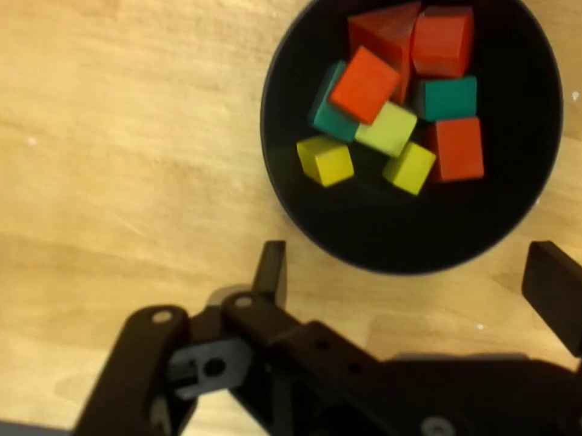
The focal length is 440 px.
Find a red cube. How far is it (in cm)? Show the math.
Pixel: (365, 85)
Endpoints: (347, 113), (381, 60)
Span in pixels = sqrt((381 - 347)^2 + (113 - 60)^2) = 63 px
Actual span ≈ 3.4 cm
Distance from the camera = focal length * actual span / span in pixels = 440 * 3.4 / 63 = 23.7 cm
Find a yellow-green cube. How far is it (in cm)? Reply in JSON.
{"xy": [387, 129], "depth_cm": 27.4}
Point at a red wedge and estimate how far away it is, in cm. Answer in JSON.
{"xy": [385, 33], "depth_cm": 25.3}
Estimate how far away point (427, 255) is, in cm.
27.6
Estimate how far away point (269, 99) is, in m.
0.240
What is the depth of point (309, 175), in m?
0.291
